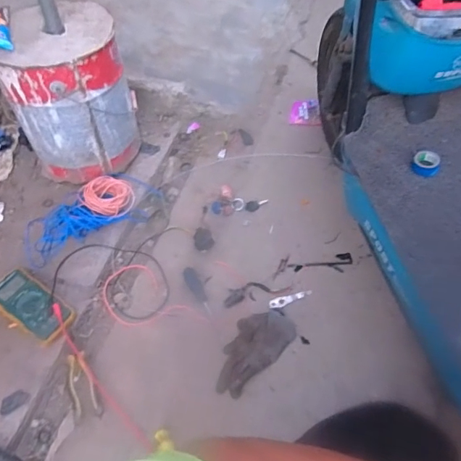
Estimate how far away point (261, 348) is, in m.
0.88
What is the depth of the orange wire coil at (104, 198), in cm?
109.0
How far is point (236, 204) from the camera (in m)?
1.11
